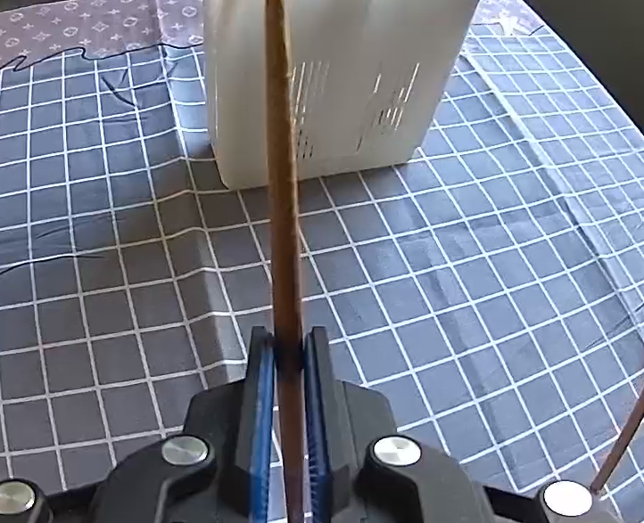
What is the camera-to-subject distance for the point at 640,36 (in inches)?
28.97

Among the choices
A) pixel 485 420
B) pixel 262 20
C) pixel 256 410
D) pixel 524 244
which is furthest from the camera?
pixel 524 244

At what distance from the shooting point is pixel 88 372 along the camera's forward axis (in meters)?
0.25

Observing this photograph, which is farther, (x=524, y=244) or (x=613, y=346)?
(x=524, y=244)

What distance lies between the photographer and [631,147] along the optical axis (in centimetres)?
42.0

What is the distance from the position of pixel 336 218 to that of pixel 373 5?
0.434 feet

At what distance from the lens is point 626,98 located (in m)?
0.82

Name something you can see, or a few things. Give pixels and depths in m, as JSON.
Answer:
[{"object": "grey checked tablecloth", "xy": [77, 252], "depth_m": 0.288}]

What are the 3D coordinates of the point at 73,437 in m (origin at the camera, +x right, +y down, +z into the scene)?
(-0.116, 0.087, 0.233)

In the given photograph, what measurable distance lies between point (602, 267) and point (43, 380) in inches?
13.55

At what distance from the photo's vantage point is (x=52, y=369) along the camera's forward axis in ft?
0.82

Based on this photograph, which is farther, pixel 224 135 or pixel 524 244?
pixel 524 244

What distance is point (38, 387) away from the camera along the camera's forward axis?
24.3 centimetres

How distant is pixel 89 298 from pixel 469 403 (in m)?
0.21

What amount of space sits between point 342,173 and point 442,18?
12.4 cm

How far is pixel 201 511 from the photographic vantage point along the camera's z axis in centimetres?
7.4

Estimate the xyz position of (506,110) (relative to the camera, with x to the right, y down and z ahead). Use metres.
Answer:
(0.150, -0.120, 0.415)

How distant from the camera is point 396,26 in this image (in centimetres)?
25.3
